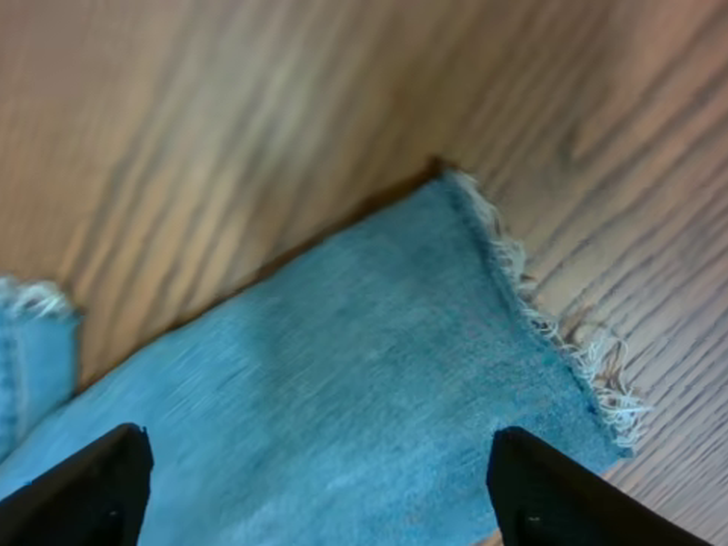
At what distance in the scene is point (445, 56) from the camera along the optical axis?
0.14 meters

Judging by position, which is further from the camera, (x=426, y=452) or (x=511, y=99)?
(x=426, y=452)

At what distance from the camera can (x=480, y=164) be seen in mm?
155

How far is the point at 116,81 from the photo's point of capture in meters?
0.15

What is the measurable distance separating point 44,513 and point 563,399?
168 millimetres

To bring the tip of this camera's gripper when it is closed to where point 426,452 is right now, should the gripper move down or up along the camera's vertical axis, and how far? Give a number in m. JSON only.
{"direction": "down", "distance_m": 0.035}

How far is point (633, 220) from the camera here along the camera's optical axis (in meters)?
0.16

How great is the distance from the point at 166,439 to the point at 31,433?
60 millimetres

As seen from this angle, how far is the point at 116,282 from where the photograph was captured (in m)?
0.17

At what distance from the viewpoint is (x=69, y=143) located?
15.3 cm

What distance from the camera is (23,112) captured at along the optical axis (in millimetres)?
150

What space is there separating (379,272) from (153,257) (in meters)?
0.08

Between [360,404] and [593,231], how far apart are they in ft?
0.33

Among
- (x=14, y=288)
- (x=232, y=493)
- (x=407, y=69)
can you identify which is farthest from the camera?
(x=232, y=493)

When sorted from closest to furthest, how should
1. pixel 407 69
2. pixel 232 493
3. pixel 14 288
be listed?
1. pixel 407 69
2. pixel 14 288
3. pixel 232 493

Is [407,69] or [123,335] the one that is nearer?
[407,69]

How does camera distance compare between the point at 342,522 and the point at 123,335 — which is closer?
the point at 123,335

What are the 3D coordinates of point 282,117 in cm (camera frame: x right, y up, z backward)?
(-2.5, 4.8, -15.1)

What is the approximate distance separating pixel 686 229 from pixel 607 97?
0.05 meters

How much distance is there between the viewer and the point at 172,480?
0.20 metres

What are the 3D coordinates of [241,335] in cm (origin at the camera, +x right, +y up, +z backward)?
(-4.5, -2.3, -17.7)

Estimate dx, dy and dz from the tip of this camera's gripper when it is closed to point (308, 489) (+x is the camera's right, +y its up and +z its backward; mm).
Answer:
(-14, -55, -107)

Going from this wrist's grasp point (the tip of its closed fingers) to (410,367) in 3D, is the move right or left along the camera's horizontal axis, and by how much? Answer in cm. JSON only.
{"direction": "right", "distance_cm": 2.5}

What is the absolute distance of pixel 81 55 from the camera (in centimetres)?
14.4

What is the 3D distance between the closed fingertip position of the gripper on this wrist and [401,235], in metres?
0.09

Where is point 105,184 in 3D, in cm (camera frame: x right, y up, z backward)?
(-8.7, 3.0, -15.8)

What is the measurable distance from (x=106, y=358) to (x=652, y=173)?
19.9 cm
